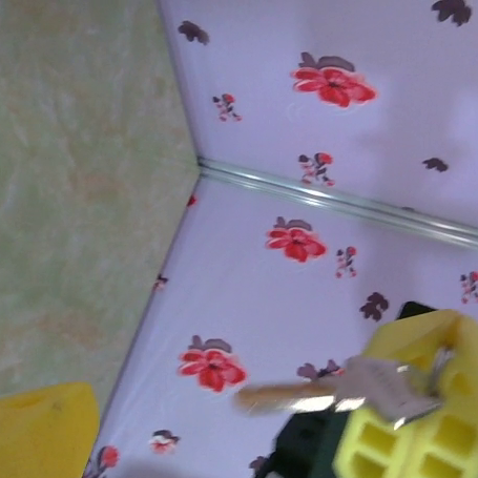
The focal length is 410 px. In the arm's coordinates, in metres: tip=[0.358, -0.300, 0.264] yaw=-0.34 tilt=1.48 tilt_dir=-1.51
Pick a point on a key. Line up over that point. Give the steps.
Key: pixel (377, 388)
Spot straight below the gripper: left of the image
Gap right in the image ≈ -0.007 m, ignoring height (the point only appears right of the landing spot because of the viewpoint)
Gap up in the image ≈ -0.024 m
Image right, in the arm's axes = (cos(yaw), sin(yaw)) = (cos(-0.34), sin(-0.34)) = (0.943, -0.333)
Image up, in the arm's axes = (-sin(yaw), cos(yaw)) = (0.333, 0.943)
Move = gap right · image right + gap up · image up = -0.007 · (0.943, -0.333) + (-0.024) · (0.333, 0.943) = (-0.015, -0.020) m
Target = tip + move = (0.358, -0.300) + (-0.015, -0.020) = (0.343, -0.320) m
Distance to move = √((-0.015)² + (-0.020)²) = 0.025 m
Lined up before the move (within 0.02 m)? 0.025 ≥ 0.02, so no
